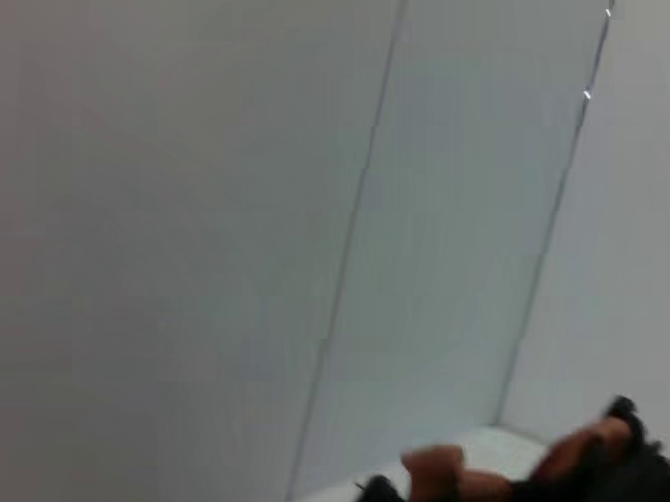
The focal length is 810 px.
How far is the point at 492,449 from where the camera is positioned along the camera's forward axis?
0.925 metres

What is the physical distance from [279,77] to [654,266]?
544 mm

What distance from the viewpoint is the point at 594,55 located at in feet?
2.912

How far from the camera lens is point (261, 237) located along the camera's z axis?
0.543 meters

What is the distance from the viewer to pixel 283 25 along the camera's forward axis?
506 millimetres

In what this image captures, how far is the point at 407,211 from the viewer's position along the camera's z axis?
26.88 inches

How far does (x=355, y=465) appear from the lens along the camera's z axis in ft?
2.407

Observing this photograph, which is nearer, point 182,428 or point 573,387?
point 182,428

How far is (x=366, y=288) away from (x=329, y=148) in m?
0.141

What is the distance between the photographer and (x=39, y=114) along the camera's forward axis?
0.393 meters

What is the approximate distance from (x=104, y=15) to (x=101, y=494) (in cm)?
28.1

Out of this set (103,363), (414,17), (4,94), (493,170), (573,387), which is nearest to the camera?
(4,94)

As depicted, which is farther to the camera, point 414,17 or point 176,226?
point 414,17

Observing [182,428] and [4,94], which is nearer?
[4,94]

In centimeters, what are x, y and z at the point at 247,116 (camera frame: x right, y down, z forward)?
(-5.4, -8.3, 50.3)

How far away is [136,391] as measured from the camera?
491 millimetres

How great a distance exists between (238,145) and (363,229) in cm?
16.5

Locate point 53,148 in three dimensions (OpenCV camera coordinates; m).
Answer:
(-0.140, -0.051, 0.404)

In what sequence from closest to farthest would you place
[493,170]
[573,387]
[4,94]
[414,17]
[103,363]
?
[4,94] < [103,363] < [414,17] < [493,170] < [573,387]

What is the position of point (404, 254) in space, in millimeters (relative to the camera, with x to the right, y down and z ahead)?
(60, 3, 698)

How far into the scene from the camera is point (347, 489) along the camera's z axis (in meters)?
0.718

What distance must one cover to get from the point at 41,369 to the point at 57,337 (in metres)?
0.019

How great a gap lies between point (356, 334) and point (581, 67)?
406mm
